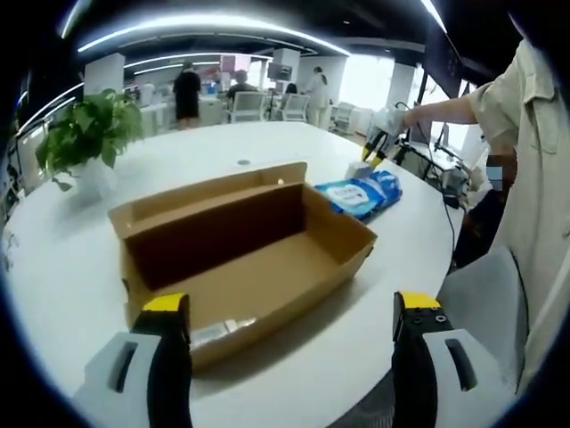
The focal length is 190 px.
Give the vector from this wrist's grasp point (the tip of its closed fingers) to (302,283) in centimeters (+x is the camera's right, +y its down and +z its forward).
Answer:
(1.7, 5.0, 13.3)

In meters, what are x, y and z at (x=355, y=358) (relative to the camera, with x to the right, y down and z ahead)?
(0.079, 0.181, 0.173)

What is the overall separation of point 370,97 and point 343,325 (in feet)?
18.134

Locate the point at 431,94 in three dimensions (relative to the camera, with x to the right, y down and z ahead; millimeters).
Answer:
(3298, -2784, 2872)

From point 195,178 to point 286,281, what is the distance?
36.6cm

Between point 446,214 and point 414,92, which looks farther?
point 414,92

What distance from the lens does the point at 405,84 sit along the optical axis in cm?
330.1

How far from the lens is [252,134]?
0.830 meters

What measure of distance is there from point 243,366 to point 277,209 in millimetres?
233

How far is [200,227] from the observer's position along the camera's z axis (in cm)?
22.9

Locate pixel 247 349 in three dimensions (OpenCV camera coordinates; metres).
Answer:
(-0.052, 0.157, 0.171)

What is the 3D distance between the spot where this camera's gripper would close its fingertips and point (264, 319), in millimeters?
46

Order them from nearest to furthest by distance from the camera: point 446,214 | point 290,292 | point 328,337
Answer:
point 328,337, point 290,292, point 446,214

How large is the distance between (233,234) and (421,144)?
112.3 cm

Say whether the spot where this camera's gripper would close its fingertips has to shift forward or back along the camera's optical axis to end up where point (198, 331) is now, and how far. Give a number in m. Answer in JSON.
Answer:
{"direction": "forward", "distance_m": 0.029}

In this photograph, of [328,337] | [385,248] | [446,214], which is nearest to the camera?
[328,337]

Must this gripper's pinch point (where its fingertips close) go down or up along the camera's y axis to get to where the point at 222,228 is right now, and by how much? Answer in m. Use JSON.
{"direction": "up", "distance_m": 0.028}

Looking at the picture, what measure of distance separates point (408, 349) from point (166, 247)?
0.860 ft

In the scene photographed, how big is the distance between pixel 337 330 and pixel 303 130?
103.0cm

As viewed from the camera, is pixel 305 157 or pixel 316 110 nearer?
pixel 305 157

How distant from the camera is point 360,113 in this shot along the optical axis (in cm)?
438.7

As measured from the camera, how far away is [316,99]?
312.3 cm

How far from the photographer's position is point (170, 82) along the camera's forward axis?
11.621 feet

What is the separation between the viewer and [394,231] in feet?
1.271

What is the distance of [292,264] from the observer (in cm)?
28.2

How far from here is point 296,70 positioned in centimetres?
497.9

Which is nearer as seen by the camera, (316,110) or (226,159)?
(226,159)
